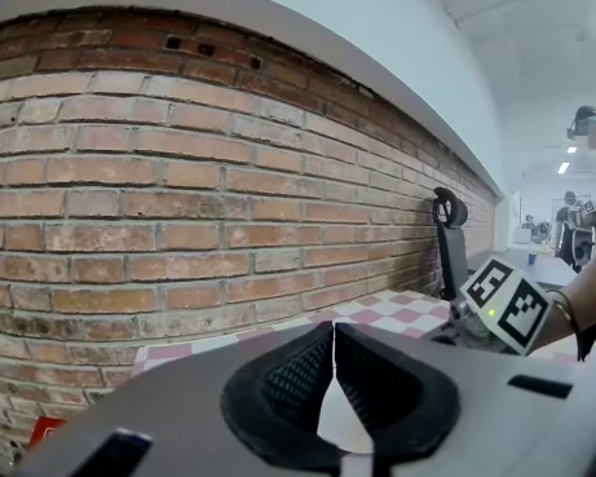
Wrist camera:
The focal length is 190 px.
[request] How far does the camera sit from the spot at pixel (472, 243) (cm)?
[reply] about 123.6 cm
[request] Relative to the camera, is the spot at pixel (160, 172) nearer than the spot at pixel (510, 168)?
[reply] yes
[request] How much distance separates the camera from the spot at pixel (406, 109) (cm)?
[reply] about 55.8 cm
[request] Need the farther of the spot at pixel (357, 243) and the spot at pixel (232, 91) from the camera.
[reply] the spot at pixel (357, 243)
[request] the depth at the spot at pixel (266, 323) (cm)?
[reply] about 46.3 cm
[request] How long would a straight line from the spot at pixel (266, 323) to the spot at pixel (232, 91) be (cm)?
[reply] about 54.4 cm
